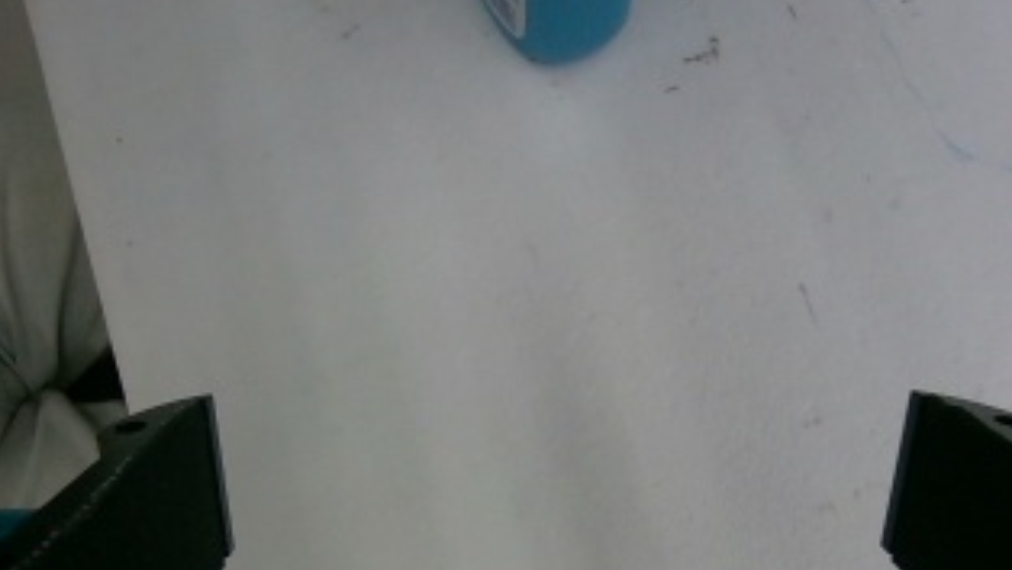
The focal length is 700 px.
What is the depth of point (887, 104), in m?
0.241
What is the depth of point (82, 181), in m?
0.270
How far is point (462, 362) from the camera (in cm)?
24.4
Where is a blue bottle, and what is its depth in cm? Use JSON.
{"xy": [559, 24], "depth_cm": 23.5}
